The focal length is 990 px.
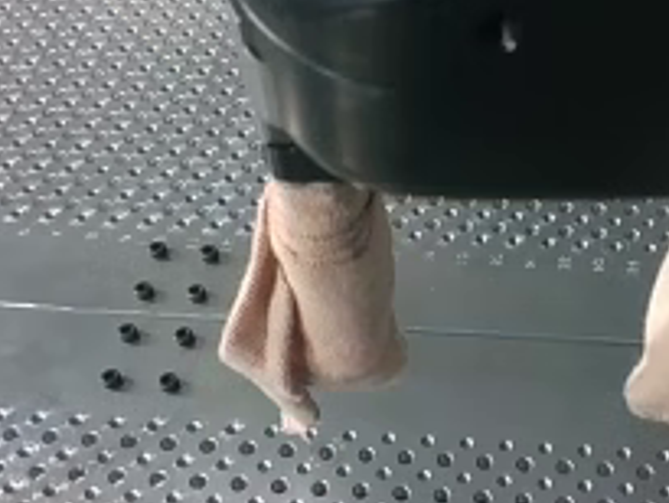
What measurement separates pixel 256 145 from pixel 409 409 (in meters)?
0.227

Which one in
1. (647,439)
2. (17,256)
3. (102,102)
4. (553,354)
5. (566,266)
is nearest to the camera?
(647,439)

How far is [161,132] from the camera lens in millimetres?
671

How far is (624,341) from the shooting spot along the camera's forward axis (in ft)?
1.727

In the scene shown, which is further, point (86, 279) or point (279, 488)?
point (86, 279)

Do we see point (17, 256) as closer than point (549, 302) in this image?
No

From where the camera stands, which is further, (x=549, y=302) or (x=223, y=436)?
(x=549, y=302)

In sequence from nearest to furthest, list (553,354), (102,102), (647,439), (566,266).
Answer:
(647,439) → (553,354) → (566,266) → (102,102)

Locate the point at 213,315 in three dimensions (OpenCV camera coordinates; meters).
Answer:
(-0.066, 0.036, 0.565)

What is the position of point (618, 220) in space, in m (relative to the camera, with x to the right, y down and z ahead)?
(0.171, -0.019, 0.584)

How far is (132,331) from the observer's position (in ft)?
1.849

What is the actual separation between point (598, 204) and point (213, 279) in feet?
0.770

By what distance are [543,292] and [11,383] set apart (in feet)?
0.951

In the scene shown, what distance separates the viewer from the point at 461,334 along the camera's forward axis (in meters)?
0.540

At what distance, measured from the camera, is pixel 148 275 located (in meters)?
0.589

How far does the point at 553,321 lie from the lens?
0.540 metres

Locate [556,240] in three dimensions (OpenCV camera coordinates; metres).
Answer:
(0.131, -0.007, 0.579)

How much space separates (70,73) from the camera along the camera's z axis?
2.360 ft

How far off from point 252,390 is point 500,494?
14.2 cm

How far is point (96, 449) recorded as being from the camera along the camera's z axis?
1.695 feet

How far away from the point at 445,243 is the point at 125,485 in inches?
8.73

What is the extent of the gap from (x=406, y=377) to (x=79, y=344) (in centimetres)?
17.9

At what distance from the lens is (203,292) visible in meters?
0.576
